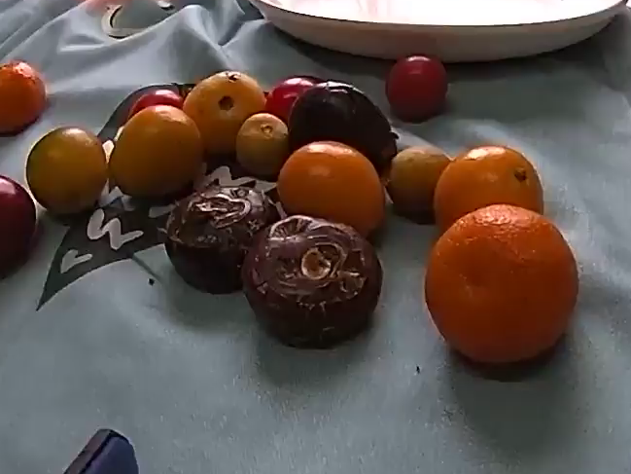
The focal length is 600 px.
- Someone facing the camera is told to glance toward the large orange @ 502,279. With 12 o'clock straight ahead, should they glance nearer 9 o'clock or 3 o'clock?
- 9 o'clock
- Of the statements the yellow fruit @ 156,156 is nearer or the large orange @ 502,279 is nearer, regarding closeness to the lens, which one is an error?
- the yellow fruit is nearer
- If x-coordinates increased from the right edge toward the left edge, would the large orange @ 502,279 have a higher x-coordinate than the yellow fruit @ 156,156?
- no
- If a photographer sorted just the yellow fruit @ 156,156 and the large orange @ 502,279 into near and far layers, would the large orange @ 502,279 go in the background or the foreground?
- the foreground
- Rotate this image 180 degrees: would the yellow fruit @ 156,156 then appear lower than the large orange @ 502,279?
- yes
- Which way, right or left, is the correct direction to pan the camera to centre the yellow fruit @ 156,156?
- left
